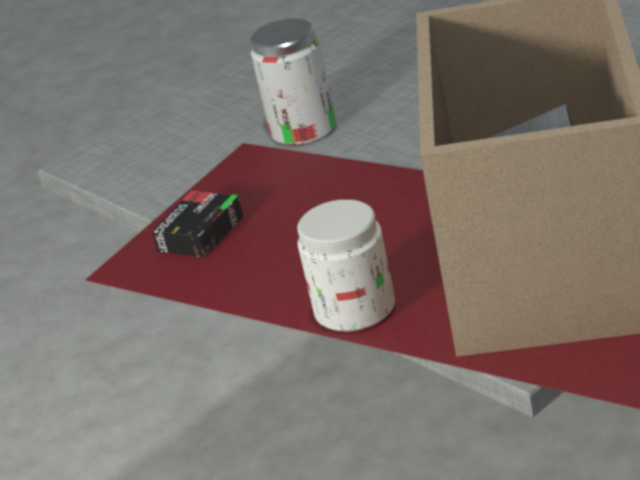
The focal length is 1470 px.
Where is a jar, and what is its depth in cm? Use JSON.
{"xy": [292, 81], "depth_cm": 174.6}
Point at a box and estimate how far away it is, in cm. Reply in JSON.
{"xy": [197, 224], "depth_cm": 162.4}
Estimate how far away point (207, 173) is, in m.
1.78
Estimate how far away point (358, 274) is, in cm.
140.9
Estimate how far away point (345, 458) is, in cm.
247.6
